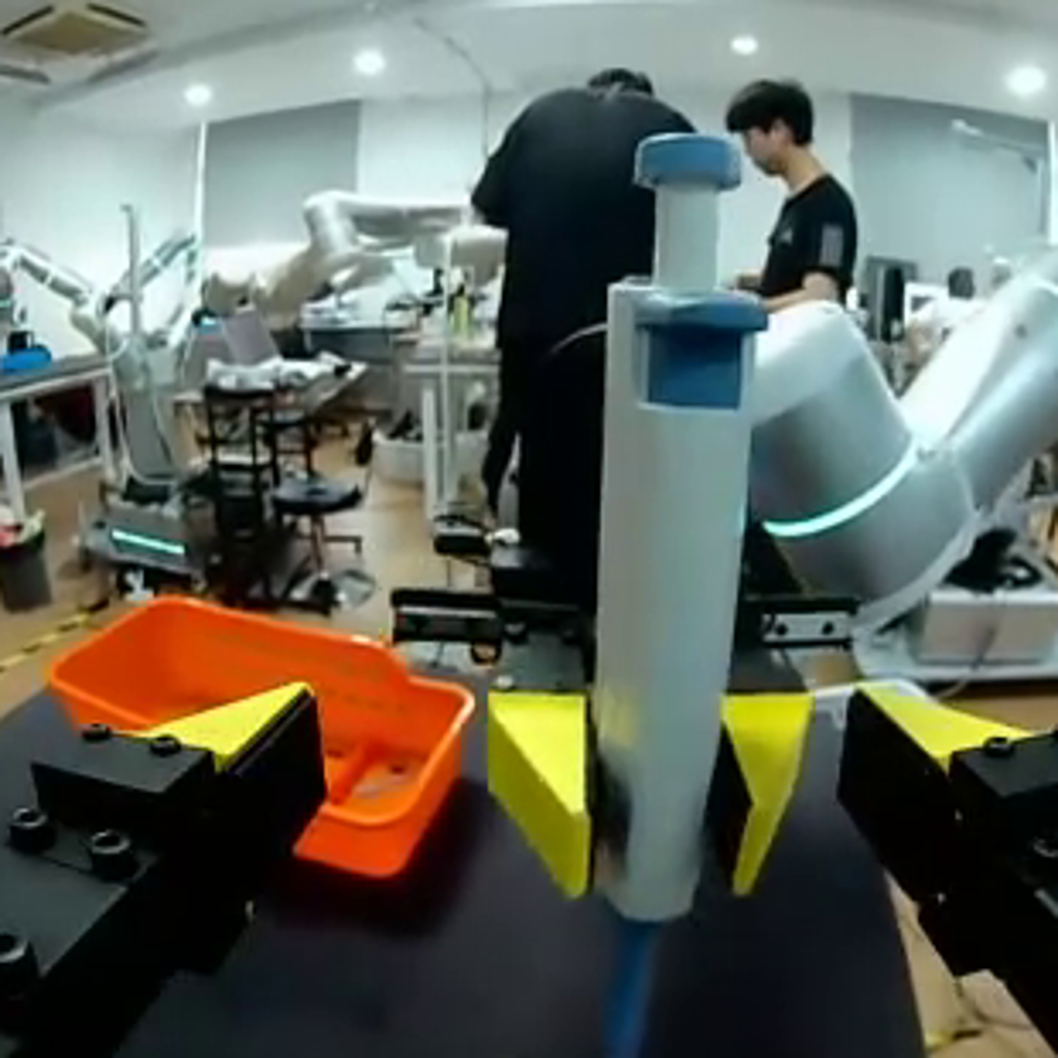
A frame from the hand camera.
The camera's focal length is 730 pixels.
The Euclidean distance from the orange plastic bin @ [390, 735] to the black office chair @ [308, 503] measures 1938 mm.
